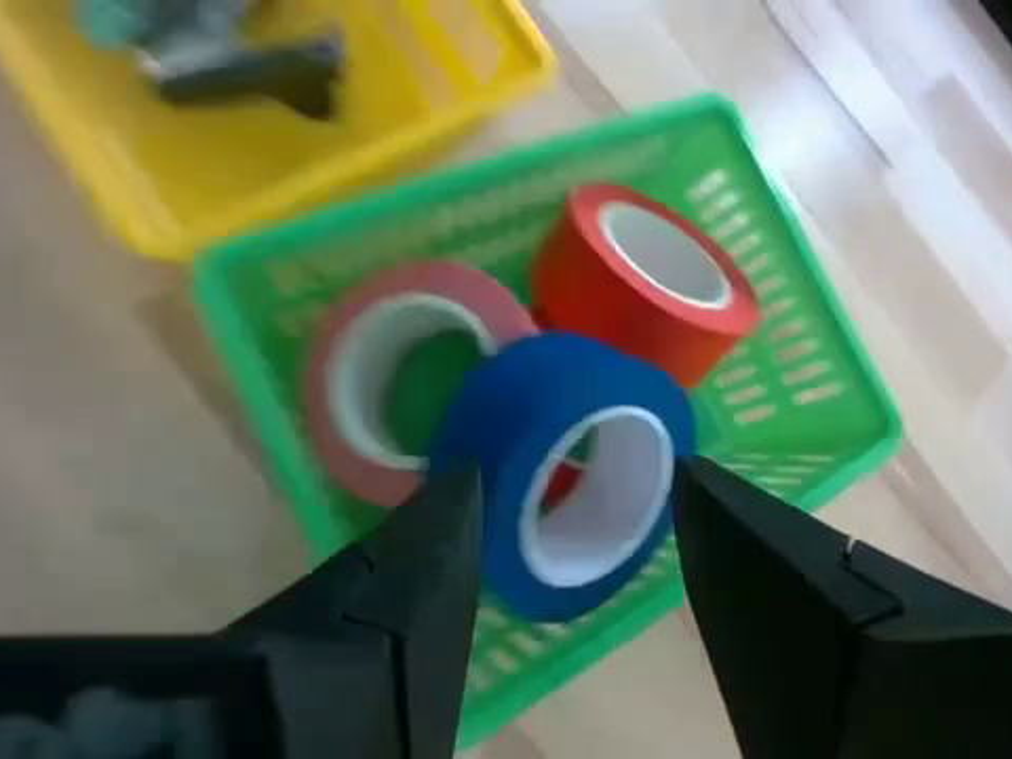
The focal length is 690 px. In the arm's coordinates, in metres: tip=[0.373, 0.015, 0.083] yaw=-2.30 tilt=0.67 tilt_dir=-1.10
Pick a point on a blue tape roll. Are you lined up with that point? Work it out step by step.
Blue tape roll: at (521, 412)
Going straight down, the gripper lands at: (554, 501)
Error right in the image: about -0.006 m
Error up in the image: about 0.016 m
Image right, in the arm's axes = (cos(yaw), sin(yaw)) = (cos(-2.30), sin(-2.30)) = (-0.666, -0.746)
Image up, in the arm's axes = (-sin(yaw), cos(yaw)) = (0.746, -0.666)
Move = error right * image right + error up * image up = -0.006 * (-0.666, -0.746) + 0.016 * (0.746, -0.666) = (0.016, -0.006) m
New position = tip + move = (0.373, 0.015) + (0.016, -0.006) = (0.389, 0.009) m
Length of the move = sqrt(0.016^2 + (-0.006)^2) = 0.017 m
Lined up (within 0.02 m)? 0.017 < 0.02, so yes
